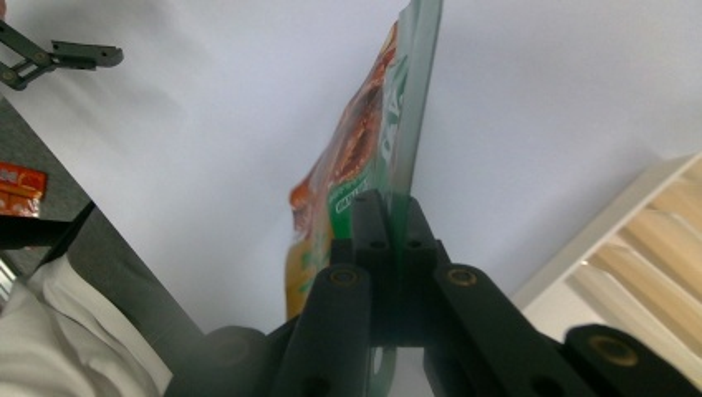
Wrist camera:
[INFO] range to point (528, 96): 271 millimetres.
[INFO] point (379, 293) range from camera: 83 millimetres.
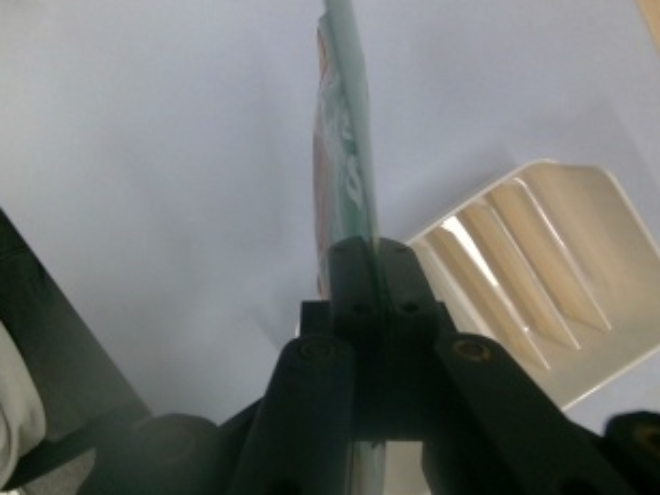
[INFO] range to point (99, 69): 349 millimetres.
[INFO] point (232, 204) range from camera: 368 millimetres.
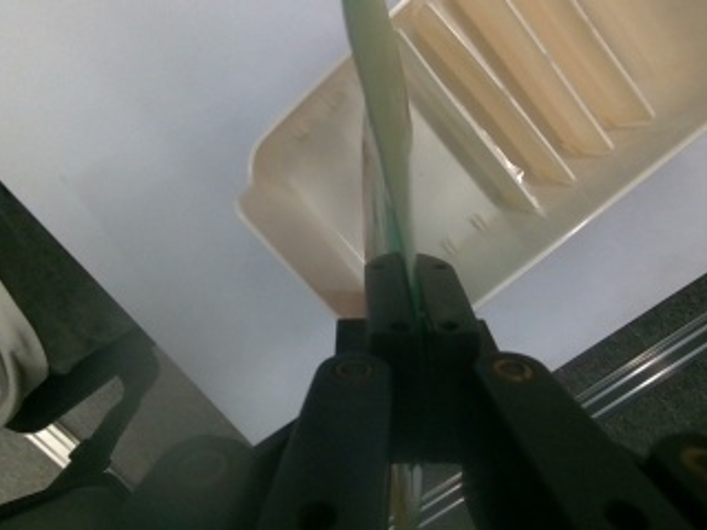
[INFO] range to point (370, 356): 79 millimetres.
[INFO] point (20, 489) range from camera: 1271 millimetres.
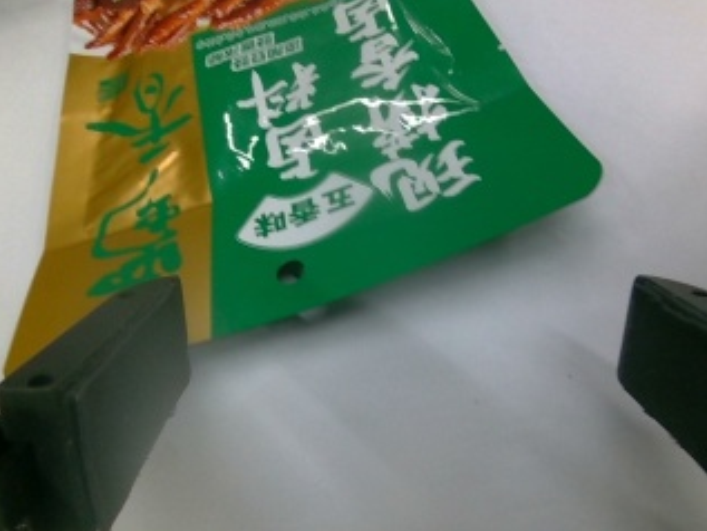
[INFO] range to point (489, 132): 141 millimetres.
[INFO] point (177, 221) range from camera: 154 millimetres.
